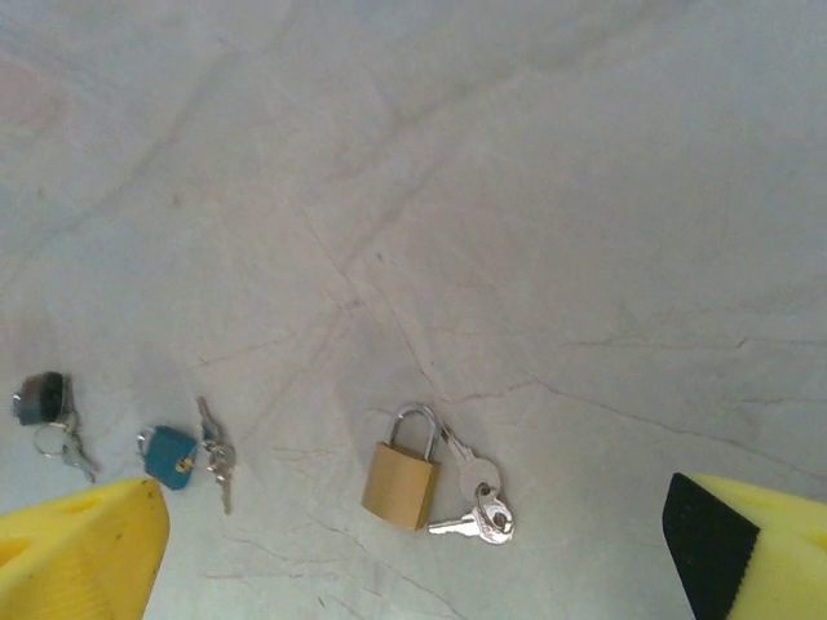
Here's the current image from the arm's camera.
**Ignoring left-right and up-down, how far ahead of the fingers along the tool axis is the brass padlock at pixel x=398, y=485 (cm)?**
Approx. 6.6 centimetres.

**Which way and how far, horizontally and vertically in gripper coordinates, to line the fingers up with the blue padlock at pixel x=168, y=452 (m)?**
The gripper should go 0.118 metres left and 0.096 metres down.

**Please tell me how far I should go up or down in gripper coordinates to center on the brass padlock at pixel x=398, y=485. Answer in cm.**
Go 6.2 centimetres down.

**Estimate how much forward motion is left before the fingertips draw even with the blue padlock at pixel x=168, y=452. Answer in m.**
0.120 metres forward.

